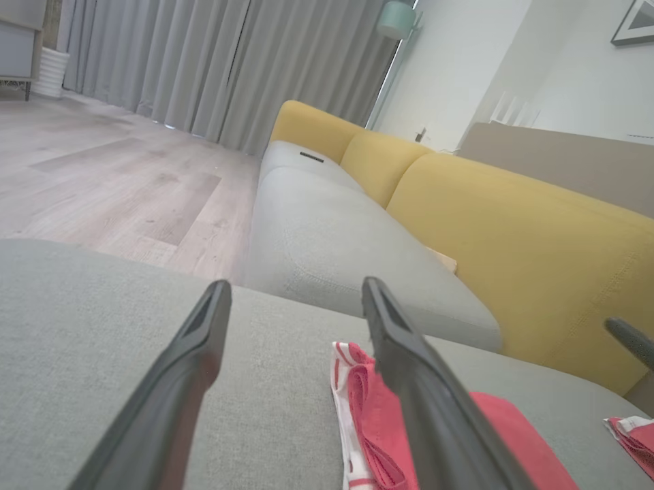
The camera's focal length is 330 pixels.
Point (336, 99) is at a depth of 141.3 inches.
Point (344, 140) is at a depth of 111.7 inches.
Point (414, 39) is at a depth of 124.9 inches.
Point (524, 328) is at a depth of 31.6 inches.
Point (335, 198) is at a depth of 46.5 inches.
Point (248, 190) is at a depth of 90.4 inches.
